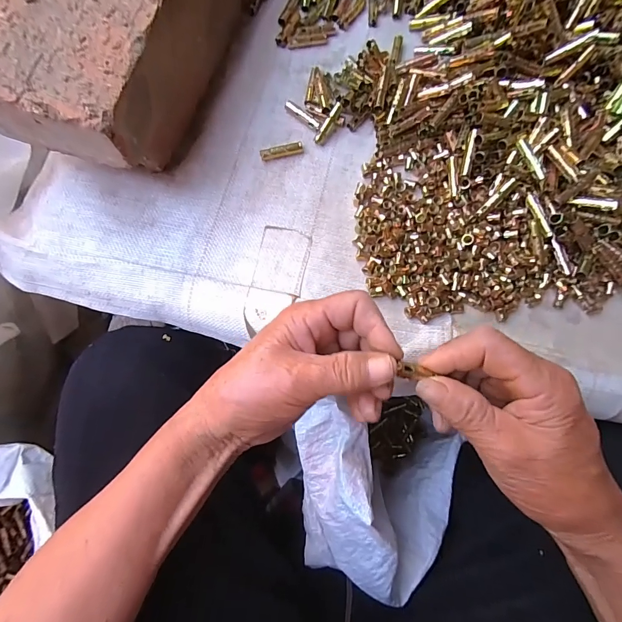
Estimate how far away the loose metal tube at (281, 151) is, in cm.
33.7
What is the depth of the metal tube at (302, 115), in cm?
34.5
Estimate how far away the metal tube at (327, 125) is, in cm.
33.9
